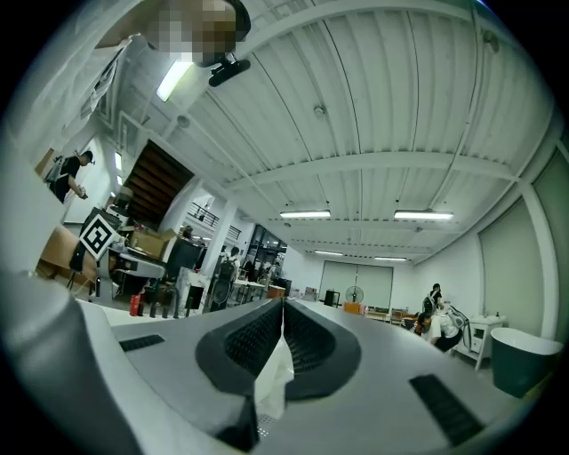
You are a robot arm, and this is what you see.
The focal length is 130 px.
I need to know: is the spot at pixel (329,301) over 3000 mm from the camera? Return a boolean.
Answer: true
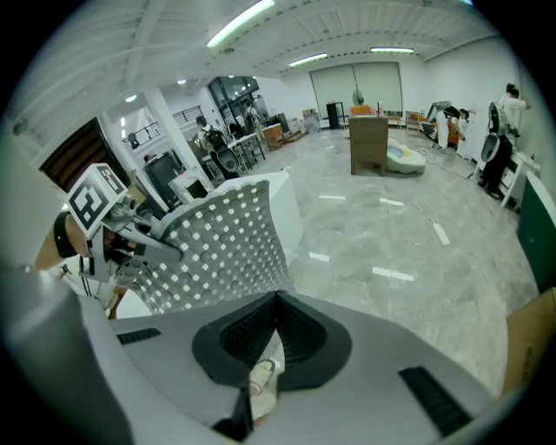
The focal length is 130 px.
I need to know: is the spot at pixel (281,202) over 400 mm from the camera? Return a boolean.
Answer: true
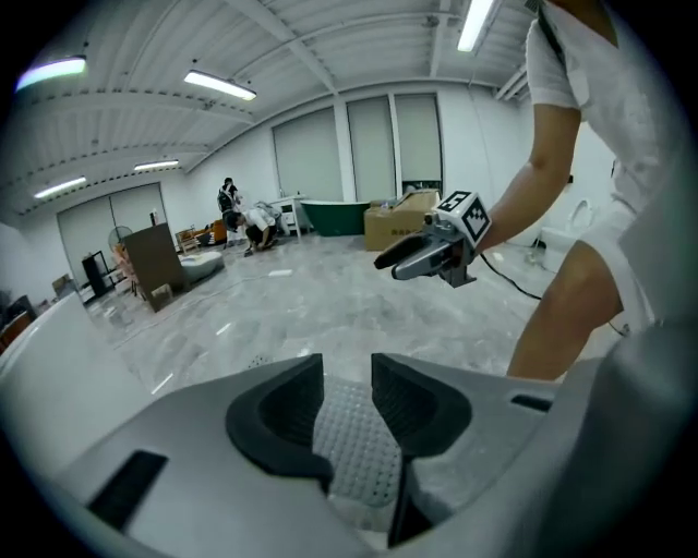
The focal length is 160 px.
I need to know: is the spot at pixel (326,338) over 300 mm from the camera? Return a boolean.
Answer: true
